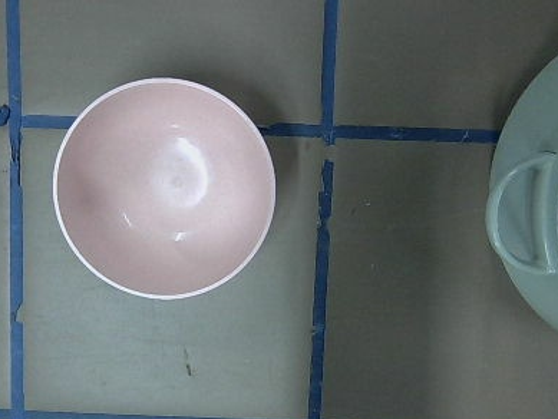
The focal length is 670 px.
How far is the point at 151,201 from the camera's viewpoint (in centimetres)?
50.3

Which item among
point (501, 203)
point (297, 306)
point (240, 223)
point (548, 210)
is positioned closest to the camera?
point (548, 210)

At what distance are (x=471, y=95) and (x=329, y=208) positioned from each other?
136mm

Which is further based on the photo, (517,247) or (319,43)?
(319,43)

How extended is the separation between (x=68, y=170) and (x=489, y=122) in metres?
0.31

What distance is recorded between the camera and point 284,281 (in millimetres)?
524

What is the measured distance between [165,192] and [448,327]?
0.25 meters

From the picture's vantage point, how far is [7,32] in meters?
0.49

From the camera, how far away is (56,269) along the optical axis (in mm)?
517

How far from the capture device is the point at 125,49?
0.50 m

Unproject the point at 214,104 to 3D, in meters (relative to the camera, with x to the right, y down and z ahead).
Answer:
(-0.044, -0.071, 0.447)

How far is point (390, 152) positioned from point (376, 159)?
0.47 inches

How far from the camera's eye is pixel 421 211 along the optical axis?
520mm

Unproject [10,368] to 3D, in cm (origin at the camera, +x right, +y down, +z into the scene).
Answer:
(-21.6, 12.7, 52.5)

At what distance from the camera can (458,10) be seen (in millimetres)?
501

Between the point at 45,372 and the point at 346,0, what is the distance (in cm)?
37.3

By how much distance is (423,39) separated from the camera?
0.50 meters

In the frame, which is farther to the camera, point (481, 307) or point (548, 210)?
point (481, 307)

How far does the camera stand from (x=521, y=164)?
411 millimetres

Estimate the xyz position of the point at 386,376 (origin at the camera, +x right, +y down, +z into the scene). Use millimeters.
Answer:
(86, 134, 536)

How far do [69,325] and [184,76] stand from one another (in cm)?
21.6

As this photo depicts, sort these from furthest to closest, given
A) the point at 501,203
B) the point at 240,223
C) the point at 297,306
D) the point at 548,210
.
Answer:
the point at 297,306 → the point at 240,223 → the point at 501,203 → the point at 548,210
